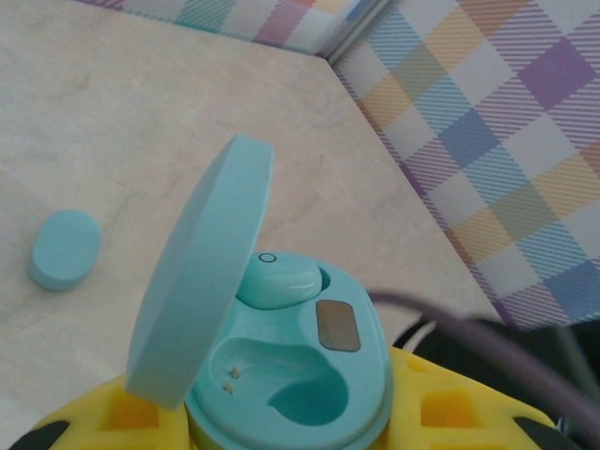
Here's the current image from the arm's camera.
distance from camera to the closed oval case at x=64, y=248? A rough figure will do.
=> 0.28 m
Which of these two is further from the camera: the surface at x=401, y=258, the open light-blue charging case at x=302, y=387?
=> The surface at x=401, y=258
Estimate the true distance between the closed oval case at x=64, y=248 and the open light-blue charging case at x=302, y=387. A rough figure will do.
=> 0.26 m
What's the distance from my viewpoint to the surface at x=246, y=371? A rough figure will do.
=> 0.07 m
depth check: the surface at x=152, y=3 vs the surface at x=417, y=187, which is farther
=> The surface at x=417, y=187
